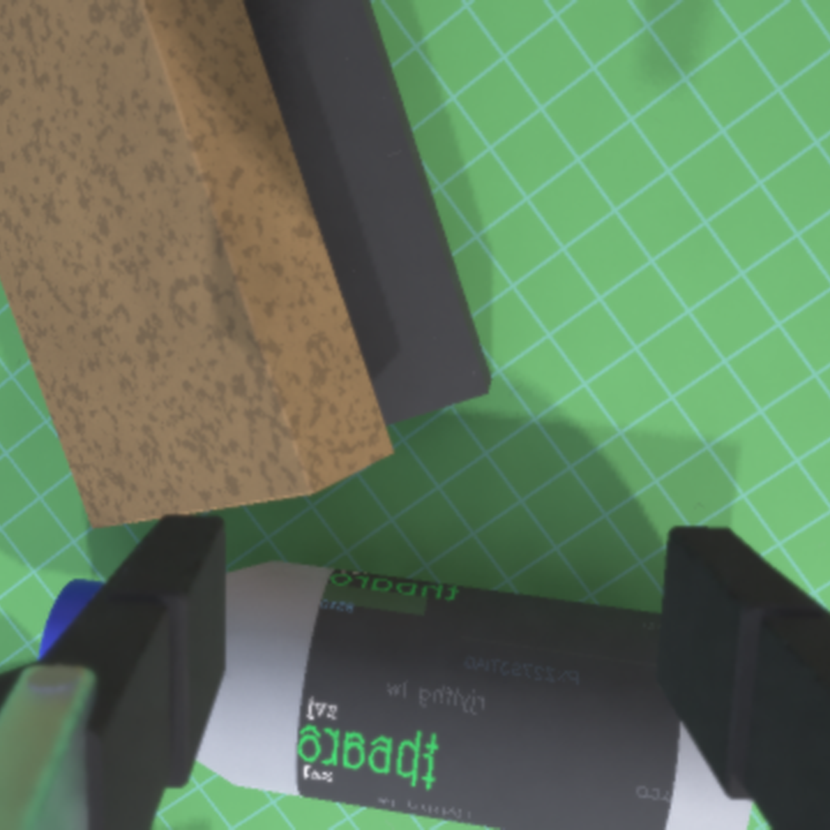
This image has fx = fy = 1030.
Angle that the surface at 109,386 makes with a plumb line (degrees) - 56°
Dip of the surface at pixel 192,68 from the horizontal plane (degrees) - 56°
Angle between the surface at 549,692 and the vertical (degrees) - 56°
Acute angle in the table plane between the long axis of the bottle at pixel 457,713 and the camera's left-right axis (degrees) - 6°
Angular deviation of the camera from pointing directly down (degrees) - 11°
